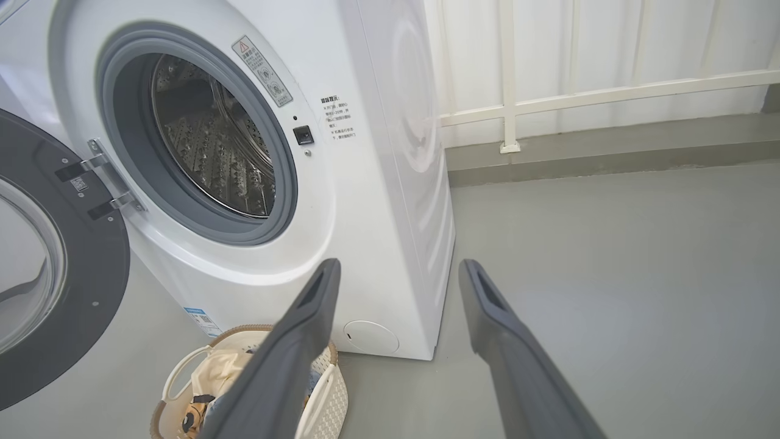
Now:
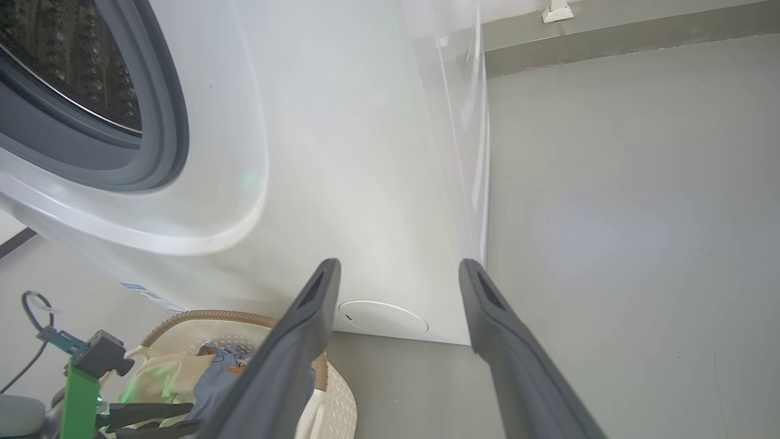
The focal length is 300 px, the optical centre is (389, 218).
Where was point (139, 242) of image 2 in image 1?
[227, 276]
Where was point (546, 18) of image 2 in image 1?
[501, 150]
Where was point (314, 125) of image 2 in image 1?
[355, 226]
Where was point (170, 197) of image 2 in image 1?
[263, 250]
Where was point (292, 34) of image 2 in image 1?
[355, 199]
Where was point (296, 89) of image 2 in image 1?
[352, 214]
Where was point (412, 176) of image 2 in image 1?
[391, 248]
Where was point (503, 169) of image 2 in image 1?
[462, 252]
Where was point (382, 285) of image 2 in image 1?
[374, 307]
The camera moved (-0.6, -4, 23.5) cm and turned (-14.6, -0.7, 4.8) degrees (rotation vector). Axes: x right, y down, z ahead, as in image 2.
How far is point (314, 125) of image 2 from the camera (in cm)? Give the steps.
In image 1: (355, 226)
Lens distortion: small
With the camera's turn undone = (355, 226) rotated by (14.6, 0.7, -4.8) degrees = (355, 151)
Disparity in x = 355 - 314 = 41 px
Pixels from centre = 355 - 389 = -34 px
Depth = (focal length * move right - pixels from centre * move ahead) / disparity = (300 * (-0.6) - (-34) * 23.5) / 41 = (-180 - (-799)) / 41 = 619 / 41 = 15.1 cm
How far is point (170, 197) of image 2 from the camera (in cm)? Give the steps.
In image 1: (263, 250)
Lens distortion: small
With the camera's turn undone = (263, 250) rotated by (14.6, 0.7, -4.8) degrees = (267, 184)
Disparity in x = 267 - 170 = 97 px
Pixels from centre = 267 - 389 = -122 px
Depth = (focal length * move right - pixels from centre * move ahead) / disparity = (300 * (-0.6) - (-122) * 23.5) / 97 = (-180 - (-2867)) / 97 = 2687 / 97 = 27.7 cm
